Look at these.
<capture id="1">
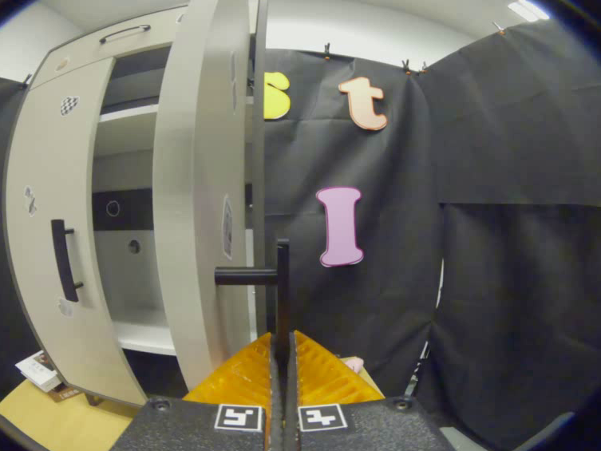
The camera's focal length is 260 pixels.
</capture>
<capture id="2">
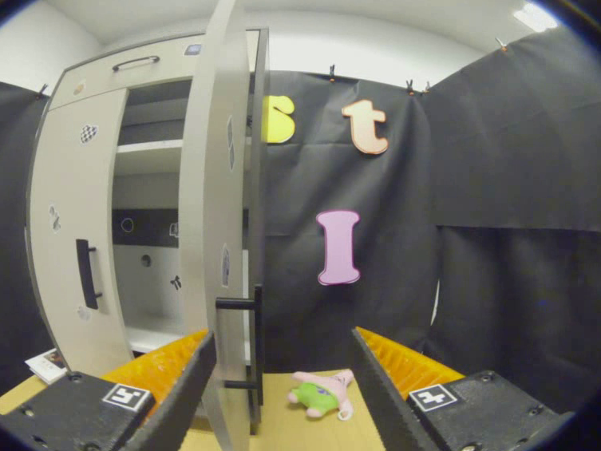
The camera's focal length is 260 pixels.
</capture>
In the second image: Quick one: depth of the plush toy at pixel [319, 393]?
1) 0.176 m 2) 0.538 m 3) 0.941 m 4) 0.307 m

4)

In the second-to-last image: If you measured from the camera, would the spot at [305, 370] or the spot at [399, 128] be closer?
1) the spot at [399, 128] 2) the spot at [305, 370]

2)

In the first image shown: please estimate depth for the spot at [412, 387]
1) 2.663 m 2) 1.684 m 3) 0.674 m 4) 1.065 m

3)

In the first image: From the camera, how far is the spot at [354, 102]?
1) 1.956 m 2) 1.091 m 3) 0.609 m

3)

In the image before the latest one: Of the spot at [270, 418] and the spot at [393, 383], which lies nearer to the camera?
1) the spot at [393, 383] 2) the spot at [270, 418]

2)

